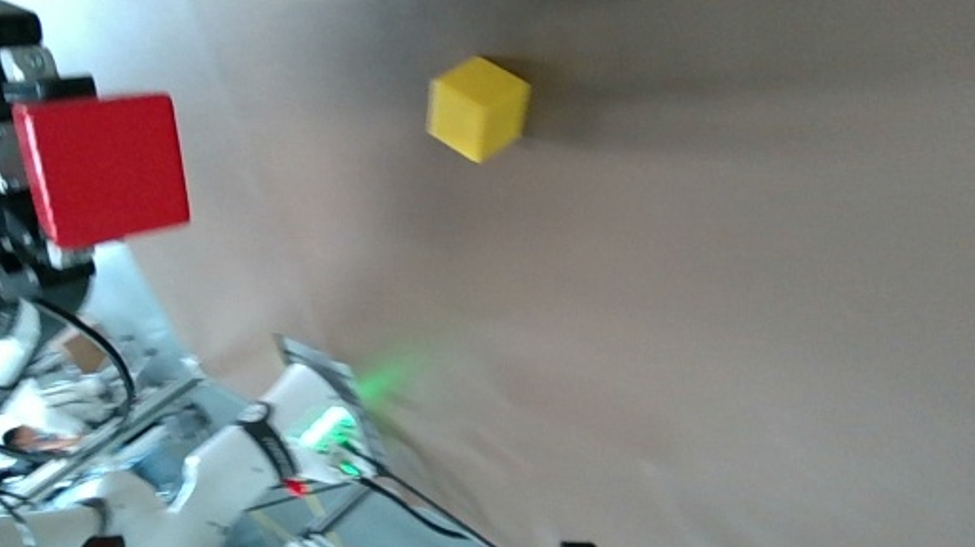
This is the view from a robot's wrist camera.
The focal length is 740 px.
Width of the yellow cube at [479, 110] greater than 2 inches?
yes
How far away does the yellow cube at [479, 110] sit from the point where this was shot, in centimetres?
50.7 centimetres from the camera.
